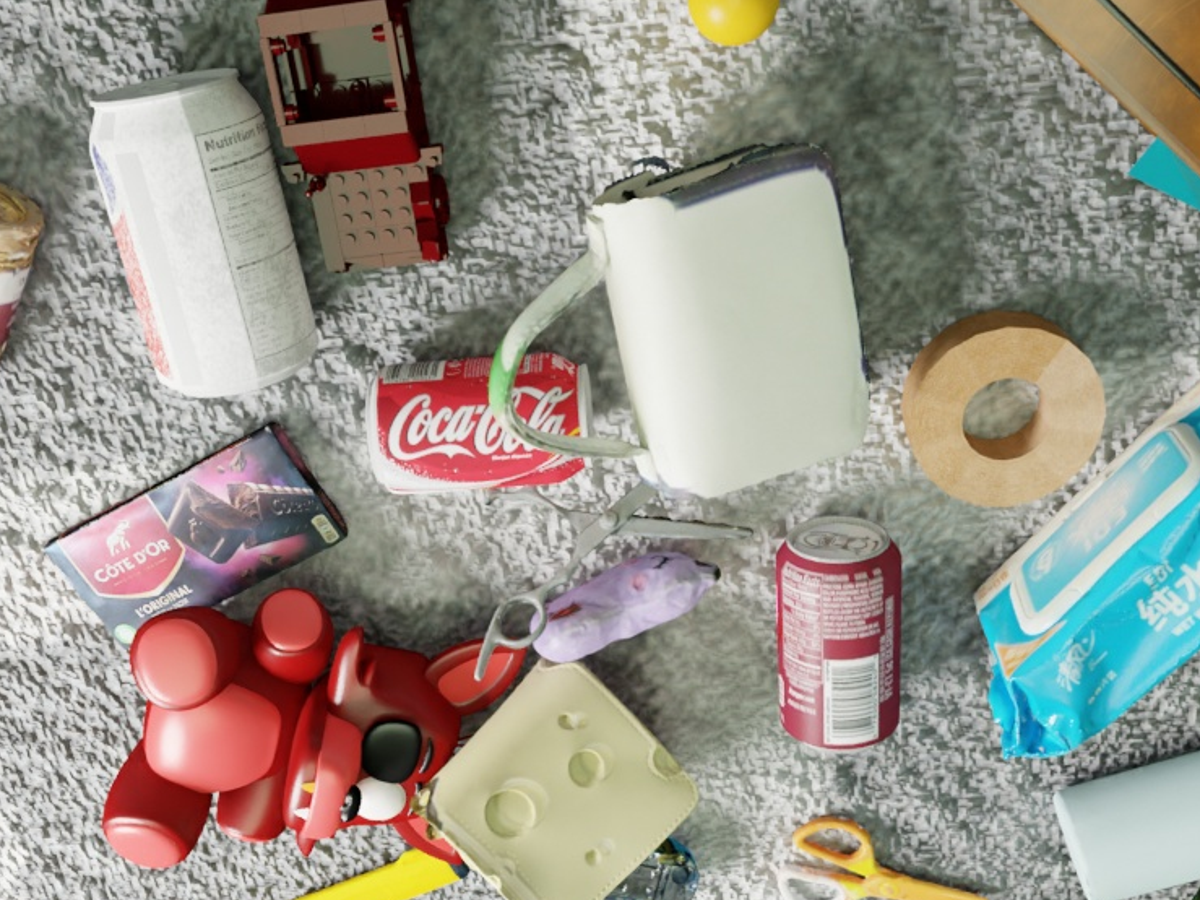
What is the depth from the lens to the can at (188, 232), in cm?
68.7
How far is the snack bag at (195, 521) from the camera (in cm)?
79.1
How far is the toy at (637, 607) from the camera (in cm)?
76.7
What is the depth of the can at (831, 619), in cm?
77.2
